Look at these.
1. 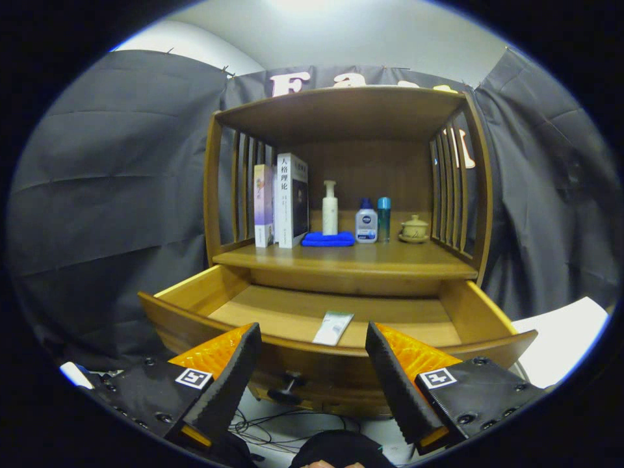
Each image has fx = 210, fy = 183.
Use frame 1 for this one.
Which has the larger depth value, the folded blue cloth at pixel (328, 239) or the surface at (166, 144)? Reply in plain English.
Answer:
The surface at (166, 144) sits farther back.
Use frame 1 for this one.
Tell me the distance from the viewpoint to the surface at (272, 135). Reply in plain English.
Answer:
I'd estimate 55.3 cm.
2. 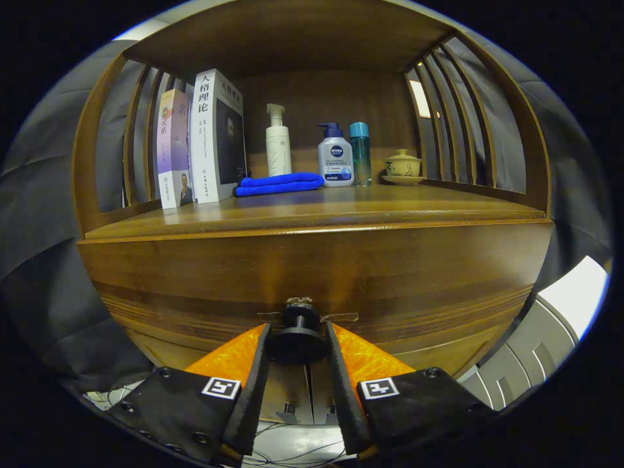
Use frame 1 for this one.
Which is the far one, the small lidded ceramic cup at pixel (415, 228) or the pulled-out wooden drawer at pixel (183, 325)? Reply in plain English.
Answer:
The small lidded ceramic cup is the farther one.
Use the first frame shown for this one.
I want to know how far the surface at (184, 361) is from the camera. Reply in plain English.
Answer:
It's about 7.9 cm away.
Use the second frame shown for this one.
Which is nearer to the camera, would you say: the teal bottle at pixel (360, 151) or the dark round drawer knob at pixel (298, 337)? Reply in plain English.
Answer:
The nearer one is the dark round drawer knob.
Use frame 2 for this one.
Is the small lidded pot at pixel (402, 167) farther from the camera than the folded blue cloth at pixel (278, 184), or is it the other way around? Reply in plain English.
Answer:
Farther: the small lidded pot
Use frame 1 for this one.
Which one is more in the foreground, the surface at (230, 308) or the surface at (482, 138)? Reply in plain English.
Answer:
The closer one is the surface at (482, 138).
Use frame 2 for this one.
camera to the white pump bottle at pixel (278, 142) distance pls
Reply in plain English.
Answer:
It's roughly 34.2 cm from the lens.
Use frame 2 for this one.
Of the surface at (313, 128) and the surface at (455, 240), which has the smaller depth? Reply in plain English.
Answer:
I'd say the surface at (455, 240).
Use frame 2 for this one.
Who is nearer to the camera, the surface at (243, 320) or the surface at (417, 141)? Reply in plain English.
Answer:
The surface at (243, 320), I think.
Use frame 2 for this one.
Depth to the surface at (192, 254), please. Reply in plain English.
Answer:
13.2 cm.
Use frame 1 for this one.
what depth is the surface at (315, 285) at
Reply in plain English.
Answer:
It's 47.5 cm away.
